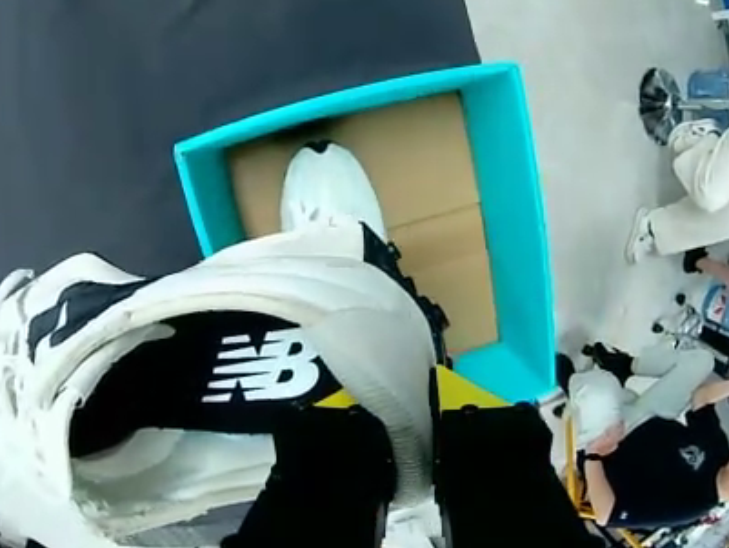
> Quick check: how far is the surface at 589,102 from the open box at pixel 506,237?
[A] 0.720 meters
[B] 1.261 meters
B
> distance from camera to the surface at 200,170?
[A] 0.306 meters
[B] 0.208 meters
A
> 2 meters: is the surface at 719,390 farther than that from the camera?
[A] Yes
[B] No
B
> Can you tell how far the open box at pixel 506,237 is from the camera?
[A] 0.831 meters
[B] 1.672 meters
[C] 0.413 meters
C
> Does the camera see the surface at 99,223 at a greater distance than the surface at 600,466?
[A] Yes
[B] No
B
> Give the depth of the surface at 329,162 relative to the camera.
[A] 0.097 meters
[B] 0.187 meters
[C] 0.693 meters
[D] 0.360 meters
D
